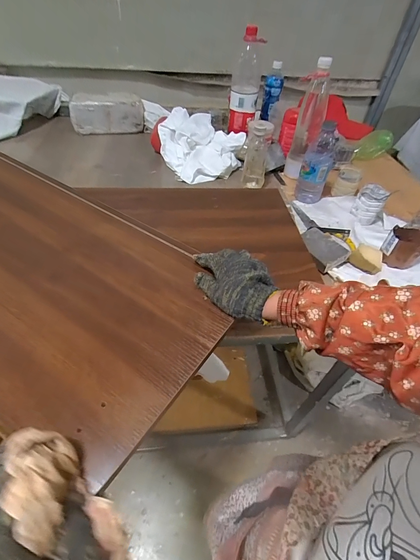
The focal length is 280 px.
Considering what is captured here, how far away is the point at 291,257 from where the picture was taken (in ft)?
1.71

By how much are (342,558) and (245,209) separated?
21.29 inches

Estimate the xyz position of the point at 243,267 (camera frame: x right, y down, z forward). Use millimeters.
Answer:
(48, -18, 404)

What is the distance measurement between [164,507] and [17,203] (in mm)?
1032

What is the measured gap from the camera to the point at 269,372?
1286mm

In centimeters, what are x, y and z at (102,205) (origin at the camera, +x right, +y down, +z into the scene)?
(-21.5, -14.9, 56.9)

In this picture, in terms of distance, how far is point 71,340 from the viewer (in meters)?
0.36

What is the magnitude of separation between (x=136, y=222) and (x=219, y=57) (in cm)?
86.2

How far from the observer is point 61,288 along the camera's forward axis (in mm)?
418

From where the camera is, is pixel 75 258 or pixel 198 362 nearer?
pixel 198 362

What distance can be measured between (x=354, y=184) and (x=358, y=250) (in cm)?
25.4

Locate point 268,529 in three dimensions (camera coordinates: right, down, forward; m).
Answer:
(0.074, 0.313, 0.358)

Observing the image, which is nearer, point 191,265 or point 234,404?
point 191,265

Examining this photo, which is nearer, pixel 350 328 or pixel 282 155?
pixel 350 328

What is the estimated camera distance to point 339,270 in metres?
0.58

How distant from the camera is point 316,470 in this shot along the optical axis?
23.8 centimetres

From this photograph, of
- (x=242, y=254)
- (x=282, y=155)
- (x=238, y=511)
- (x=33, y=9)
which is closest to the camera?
(x=242, y=254)

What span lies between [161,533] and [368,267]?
1029mm

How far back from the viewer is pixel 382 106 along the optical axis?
129.2 centimetres

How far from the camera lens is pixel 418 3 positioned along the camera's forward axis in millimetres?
1099

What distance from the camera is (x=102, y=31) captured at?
1.09 m

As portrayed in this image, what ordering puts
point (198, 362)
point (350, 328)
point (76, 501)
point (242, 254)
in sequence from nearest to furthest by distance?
point (76, 501) → point (350, 328) → point (198, 362) → point (242, 254)

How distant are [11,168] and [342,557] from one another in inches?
32.08
